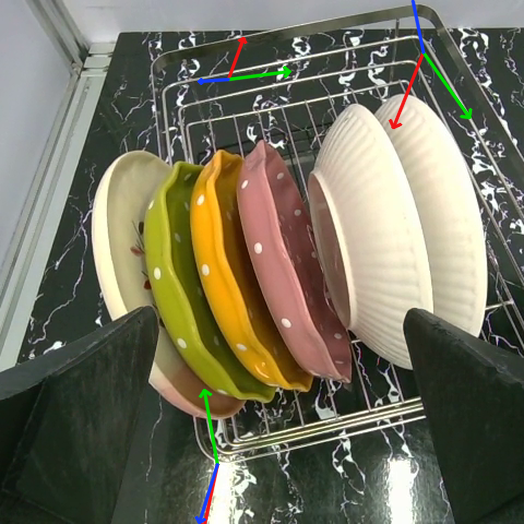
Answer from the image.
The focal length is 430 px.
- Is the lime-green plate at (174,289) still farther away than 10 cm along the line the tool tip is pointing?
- No
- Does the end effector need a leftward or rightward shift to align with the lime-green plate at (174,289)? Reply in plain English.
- Easy: left.
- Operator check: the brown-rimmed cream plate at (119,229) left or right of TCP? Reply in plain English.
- From what I can see, left.
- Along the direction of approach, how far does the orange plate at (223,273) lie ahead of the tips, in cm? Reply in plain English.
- Approx. 7.4 cm.
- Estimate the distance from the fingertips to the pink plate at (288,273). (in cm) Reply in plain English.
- Close to 9.9 cm.
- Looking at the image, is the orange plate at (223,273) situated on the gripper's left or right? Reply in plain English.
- The orange plate at (223,273)? left.
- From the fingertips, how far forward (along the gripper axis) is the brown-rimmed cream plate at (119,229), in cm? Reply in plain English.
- Close to 9.4 cm.
